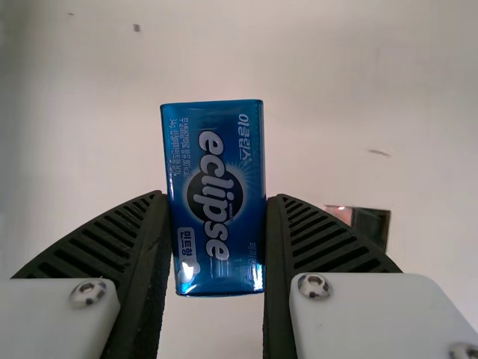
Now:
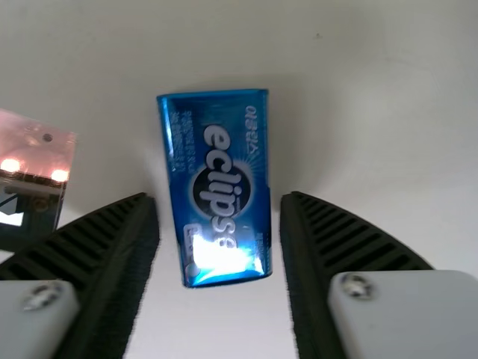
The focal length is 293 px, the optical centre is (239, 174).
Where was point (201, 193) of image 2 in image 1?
moved
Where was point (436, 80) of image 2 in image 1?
out of view
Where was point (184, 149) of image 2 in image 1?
moved
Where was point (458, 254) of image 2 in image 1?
out of view
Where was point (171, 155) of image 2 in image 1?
moved
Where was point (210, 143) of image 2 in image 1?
moved
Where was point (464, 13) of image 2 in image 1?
out of view
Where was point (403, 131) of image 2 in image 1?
out of view
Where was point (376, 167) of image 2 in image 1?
out of view
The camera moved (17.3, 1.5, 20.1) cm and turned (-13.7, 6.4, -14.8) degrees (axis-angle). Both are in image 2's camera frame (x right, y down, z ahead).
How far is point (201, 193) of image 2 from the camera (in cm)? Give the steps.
Match in image 1: it moved, so can't triangulate
Depth by eye ≈ 10.5 cm
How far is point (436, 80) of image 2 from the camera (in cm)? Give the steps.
Match in image 1: out of view, so can't triangulate
Depth by eye ≈ 12.1 cm
